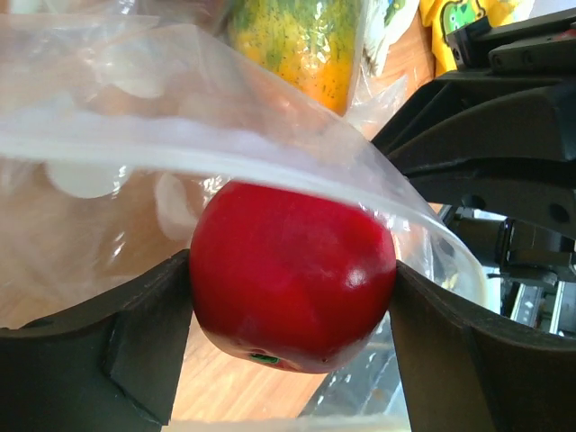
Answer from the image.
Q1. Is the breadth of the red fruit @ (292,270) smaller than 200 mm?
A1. yes

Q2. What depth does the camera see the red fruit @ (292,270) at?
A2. 0.10 m

